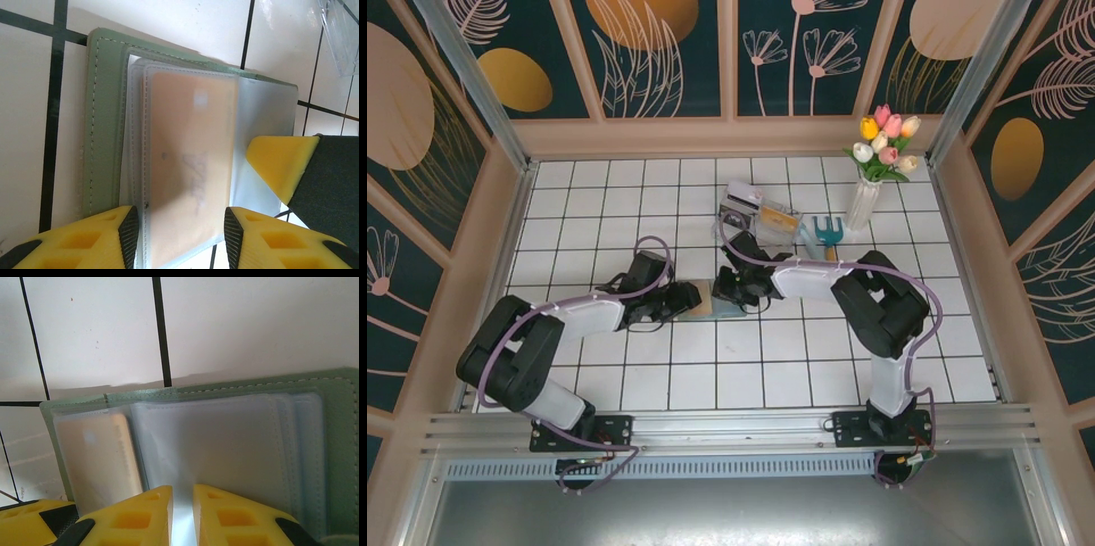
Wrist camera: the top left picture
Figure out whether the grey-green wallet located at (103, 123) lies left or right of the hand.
Left.
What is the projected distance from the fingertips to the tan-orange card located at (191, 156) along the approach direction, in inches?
1.0 inches.
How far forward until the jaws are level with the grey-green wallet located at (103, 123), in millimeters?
11 millimeters.
